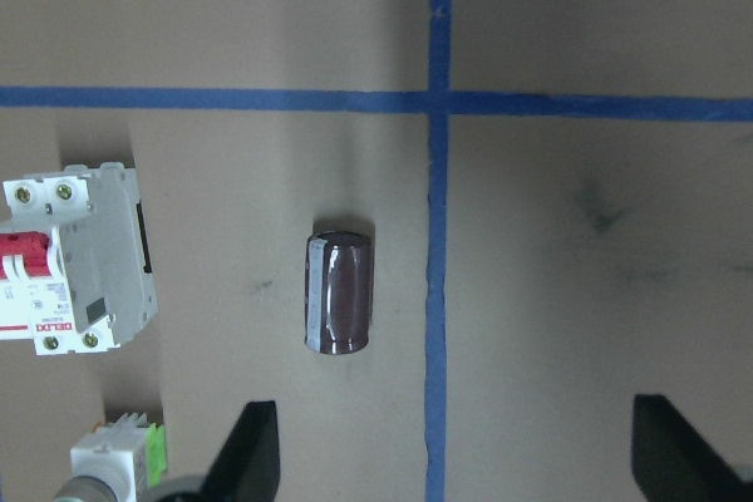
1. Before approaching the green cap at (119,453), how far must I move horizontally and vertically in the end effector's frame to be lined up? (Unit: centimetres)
Left: 14.6 centimetres, down: 7.1 centimetres
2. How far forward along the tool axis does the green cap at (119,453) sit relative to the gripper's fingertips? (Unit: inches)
About 4.1 inches
